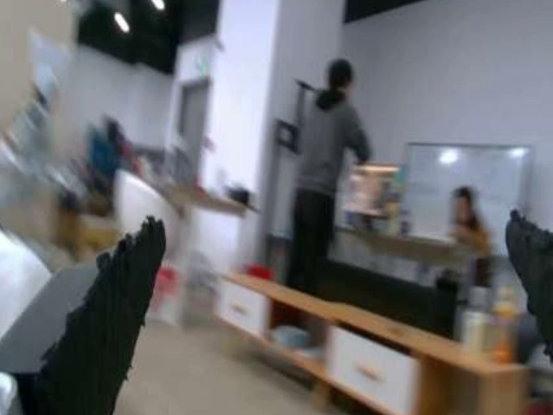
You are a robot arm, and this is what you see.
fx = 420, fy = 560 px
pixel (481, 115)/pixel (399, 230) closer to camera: pixel (399, 230)
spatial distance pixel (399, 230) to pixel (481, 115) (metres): 2.2
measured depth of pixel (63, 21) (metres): 3.8
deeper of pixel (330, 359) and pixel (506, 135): pixel (506, 135)
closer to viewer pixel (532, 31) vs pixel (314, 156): pixel (314, 156)
